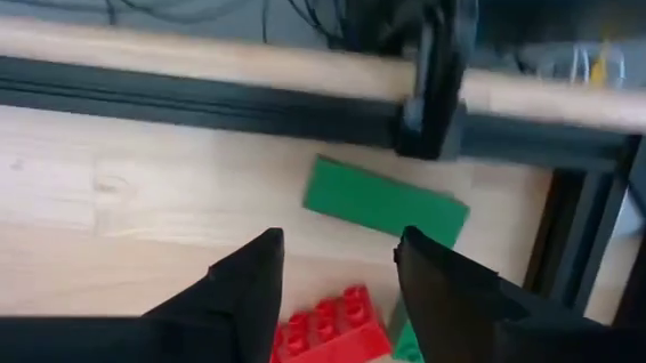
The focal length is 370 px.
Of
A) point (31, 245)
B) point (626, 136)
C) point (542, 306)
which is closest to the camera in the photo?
point (542, 306)

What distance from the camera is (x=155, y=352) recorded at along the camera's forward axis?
0.112 ft

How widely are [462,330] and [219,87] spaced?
12.1 centimetres

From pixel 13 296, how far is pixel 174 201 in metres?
0.11

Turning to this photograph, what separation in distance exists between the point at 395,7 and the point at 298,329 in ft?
0.50

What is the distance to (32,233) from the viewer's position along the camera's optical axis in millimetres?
179

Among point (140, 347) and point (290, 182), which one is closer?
point (140, 347)

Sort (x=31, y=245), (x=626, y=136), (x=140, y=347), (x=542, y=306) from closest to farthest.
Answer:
(x=140, y=347) → (x=542, y=306) → (x=626, y=136) → (x=31, y=245)

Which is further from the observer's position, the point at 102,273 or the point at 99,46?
the point at 102,273

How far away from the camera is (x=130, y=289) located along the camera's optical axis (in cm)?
18.9

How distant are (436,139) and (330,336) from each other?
0.10 meters

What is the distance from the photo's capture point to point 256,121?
0.492ft

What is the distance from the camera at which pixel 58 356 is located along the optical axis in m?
0.03

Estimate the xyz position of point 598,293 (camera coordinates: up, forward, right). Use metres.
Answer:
(-0.054, 0.183, 0.133)

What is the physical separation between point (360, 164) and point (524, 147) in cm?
6.9

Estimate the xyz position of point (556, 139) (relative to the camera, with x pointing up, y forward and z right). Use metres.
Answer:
(0.017, 0.154, 0.096)

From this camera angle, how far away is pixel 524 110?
17.0 centimetres

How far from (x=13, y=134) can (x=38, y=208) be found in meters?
0.04

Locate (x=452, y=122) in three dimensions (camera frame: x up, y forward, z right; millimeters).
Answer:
(23, 143, 50)

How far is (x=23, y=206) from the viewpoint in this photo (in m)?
0.17

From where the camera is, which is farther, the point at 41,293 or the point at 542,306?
the point at 41,293

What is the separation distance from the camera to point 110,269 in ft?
0.61

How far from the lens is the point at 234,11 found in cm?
16.0
